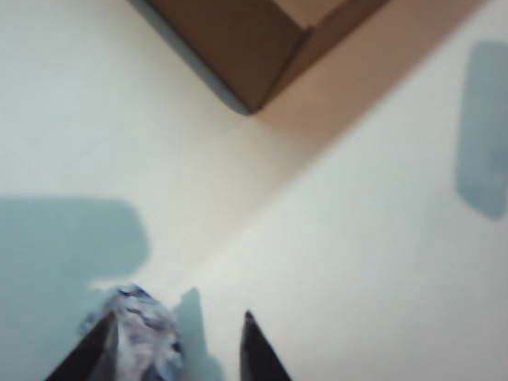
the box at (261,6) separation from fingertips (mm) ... 86
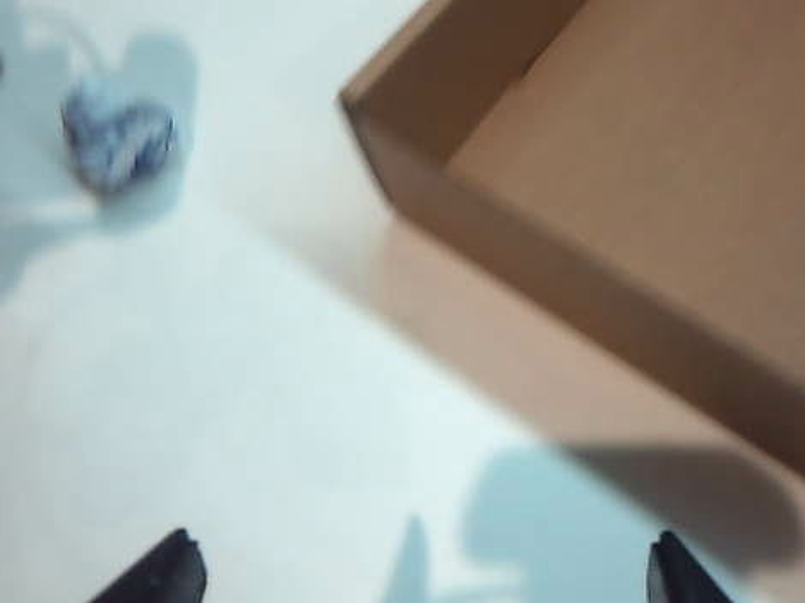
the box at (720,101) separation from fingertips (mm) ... 202
